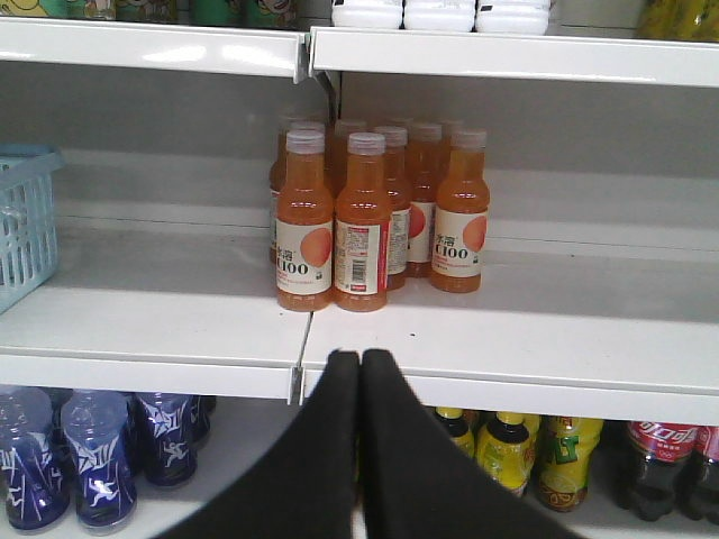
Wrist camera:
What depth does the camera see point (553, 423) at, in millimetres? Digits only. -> 720
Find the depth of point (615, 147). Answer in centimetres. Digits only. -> 78.6
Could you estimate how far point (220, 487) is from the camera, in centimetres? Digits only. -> 77.4
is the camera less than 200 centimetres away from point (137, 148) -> yes
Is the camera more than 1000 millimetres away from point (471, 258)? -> no
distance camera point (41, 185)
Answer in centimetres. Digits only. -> 62.8
